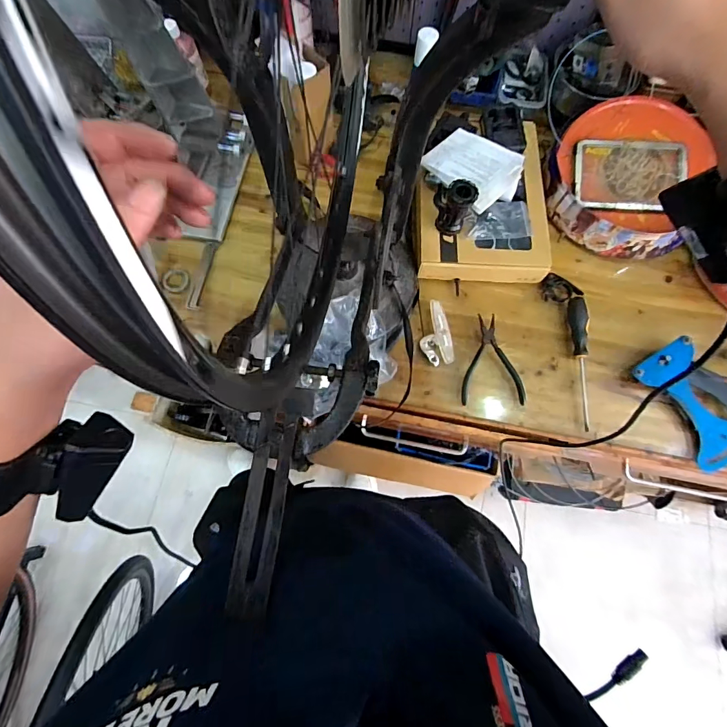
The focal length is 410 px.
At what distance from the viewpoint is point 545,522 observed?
1.394 m

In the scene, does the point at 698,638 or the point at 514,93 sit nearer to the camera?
the point at 514,93

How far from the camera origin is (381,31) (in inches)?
23.07

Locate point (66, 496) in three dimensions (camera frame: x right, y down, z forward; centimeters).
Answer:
(-18.6, 8.2, 26.3)

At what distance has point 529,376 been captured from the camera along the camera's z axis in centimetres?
69.5

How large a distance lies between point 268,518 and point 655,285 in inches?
29.84

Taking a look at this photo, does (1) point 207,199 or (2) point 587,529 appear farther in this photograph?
(2) point 587,529

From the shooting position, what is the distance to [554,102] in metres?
0.804

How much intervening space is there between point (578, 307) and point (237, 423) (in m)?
0.615

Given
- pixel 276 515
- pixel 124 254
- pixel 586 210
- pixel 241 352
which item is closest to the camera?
pixel 124 254

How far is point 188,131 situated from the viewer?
0.664 meters

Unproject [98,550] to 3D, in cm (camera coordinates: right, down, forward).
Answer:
(-84.1, 58.3, 134.5)

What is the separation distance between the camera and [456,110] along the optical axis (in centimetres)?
73.6

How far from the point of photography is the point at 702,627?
4.629 ft

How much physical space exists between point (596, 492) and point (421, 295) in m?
0.730

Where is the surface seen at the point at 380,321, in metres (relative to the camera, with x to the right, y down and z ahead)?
(0.029, -0.072, 0.661)

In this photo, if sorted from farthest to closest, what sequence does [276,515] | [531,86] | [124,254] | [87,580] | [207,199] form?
[87,580], [531,86], [276,515], [207,199], [124,254]

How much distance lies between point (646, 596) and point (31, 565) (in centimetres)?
200.1

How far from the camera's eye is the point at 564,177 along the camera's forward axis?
0.699 metres

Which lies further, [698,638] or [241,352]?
[698,638]

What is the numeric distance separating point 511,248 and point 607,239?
168 mm

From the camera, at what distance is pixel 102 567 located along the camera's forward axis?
1346 mm

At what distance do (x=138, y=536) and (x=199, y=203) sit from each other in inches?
59.58
